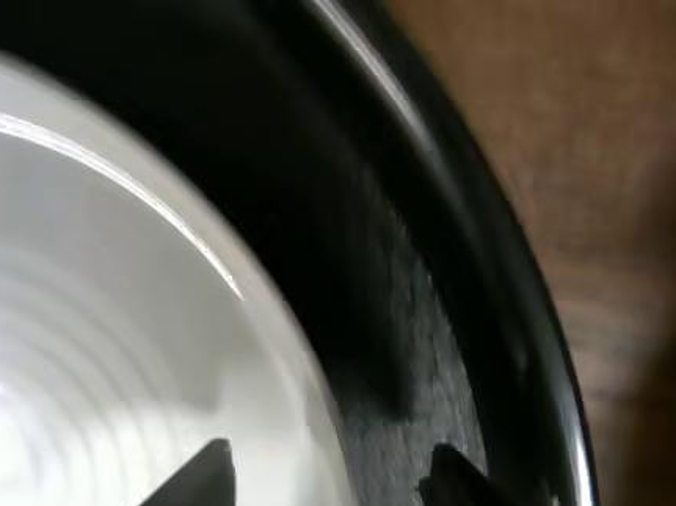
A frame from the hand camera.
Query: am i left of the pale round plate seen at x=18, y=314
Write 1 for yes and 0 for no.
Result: 0
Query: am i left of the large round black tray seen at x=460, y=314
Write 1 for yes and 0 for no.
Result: 1
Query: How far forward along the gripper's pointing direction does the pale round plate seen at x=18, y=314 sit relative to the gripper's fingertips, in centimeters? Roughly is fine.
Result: Around 3 centimeters
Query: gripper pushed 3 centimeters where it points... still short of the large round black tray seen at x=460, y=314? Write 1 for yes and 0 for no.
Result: 0
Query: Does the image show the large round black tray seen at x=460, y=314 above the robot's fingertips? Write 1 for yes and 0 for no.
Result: 1
